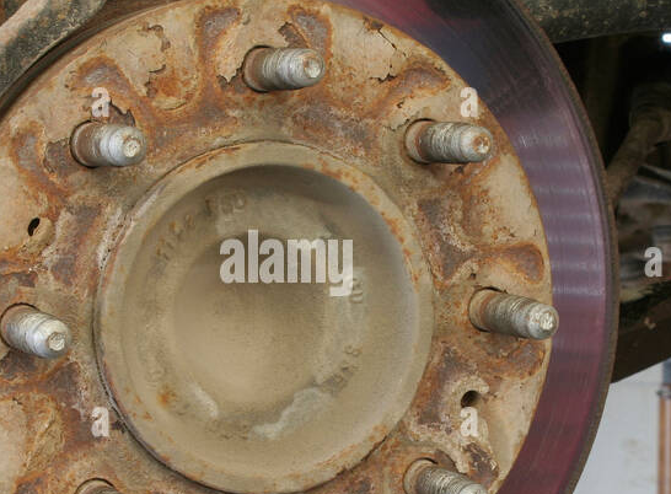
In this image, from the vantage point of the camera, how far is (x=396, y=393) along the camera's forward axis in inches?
23.5

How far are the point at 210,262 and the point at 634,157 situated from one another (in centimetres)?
49

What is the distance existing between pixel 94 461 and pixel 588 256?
11.2 inches

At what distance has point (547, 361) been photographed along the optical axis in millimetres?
642

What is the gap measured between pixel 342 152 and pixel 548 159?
16 centimetres

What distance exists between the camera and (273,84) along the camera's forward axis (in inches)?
22.4

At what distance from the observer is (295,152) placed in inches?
22.6

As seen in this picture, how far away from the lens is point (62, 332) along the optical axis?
521 millimetres

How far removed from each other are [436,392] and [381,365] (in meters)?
0.03

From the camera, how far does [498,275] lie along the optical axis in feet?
2.05

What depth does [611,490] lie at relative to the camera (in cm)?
213

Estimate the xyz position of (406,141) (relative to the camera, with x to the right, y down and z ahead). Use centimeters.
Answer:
(3, -4, 60)

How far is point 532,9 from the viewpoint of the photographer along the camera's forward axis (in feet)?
2.48

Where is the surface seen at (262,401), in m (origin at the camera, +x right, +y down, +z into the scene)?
(-0.03, 0.07, 0.61)

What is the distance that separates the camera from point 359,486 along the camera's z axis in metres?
0.60

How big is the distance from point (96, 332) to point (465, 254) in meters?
0.17

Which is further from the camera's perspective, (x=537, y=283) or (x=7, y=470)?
(x=537, y=283)

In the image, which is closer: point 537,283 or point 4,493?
point 4,493

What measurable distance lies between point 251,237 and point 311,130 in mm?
57

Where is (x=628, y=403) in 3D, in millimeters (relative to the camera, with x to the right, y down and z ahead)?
(438, 235, 2130)
